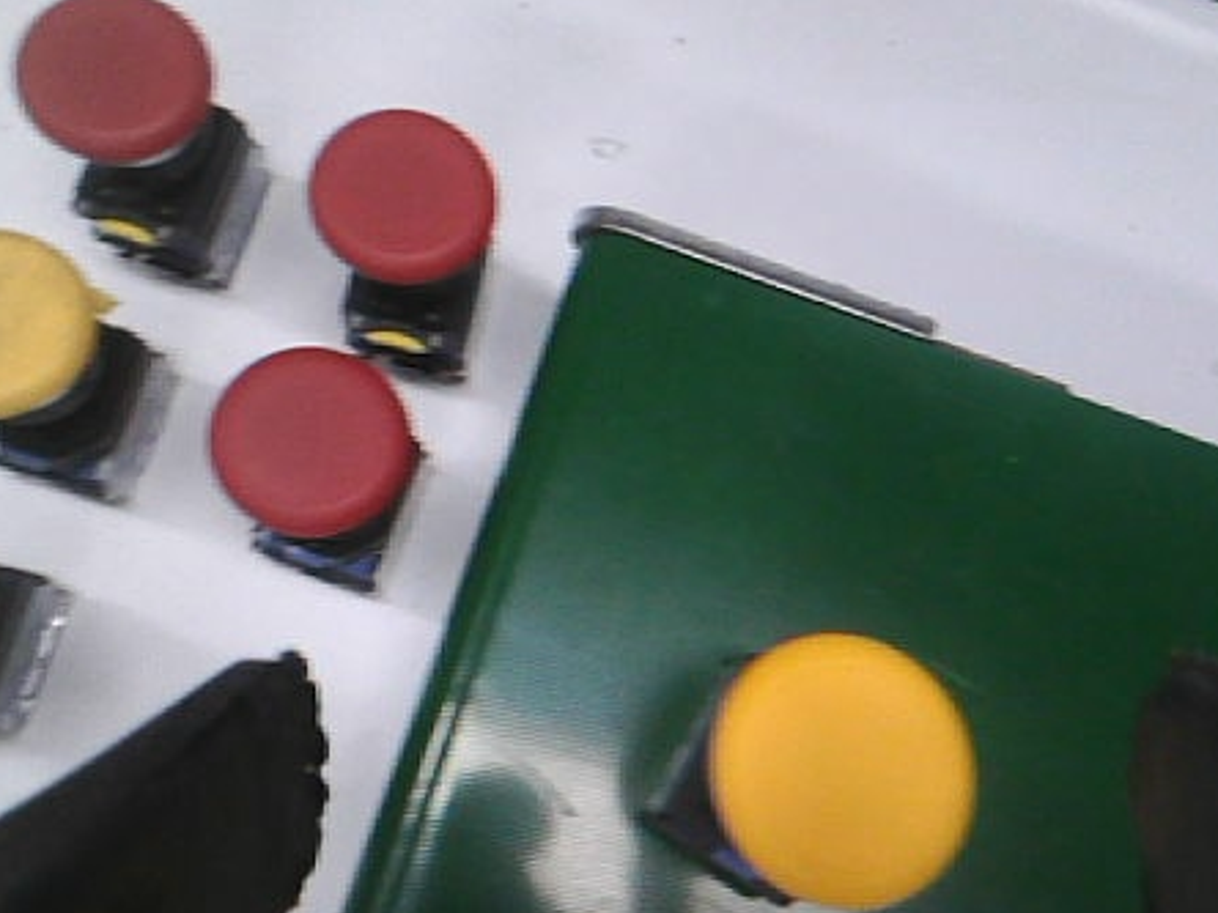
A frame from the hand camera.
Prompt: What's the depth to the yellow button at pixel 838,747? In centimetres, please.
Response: 19.7 cm

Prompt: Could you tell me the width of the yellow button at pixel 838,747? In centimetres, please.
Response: 4.0 cm

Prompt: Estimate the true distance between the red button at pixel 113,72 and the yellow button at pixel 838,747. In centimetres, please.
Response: 19.7 cm

